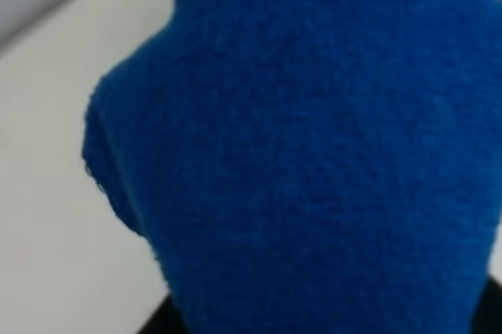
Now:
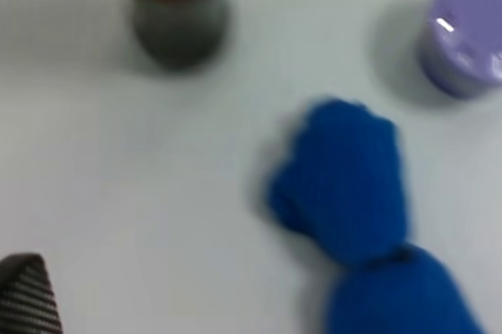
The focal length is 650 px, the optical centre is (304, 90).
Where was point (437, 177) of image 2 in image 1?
out of view
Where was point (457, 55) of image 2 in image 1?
out of view
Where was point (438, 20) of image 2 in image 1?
out of view
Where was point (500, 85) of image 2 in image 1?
out of view
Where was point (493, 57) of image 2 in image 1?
out of view
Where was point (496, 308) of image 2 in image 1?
out of view
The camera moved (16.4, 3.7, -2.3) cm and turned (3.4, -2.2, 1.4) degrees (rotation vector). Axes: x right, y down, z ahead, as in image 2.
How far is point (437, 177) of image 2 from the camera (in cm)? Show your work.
Match in image 1: out of view, so can't triangulate
Depth by eye ≈ 41.6 cm
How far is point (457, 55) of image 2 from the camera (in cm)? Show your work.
Match in image 1: out of view, so can't triangulate
Depth by eye ≈ 37.9 cm
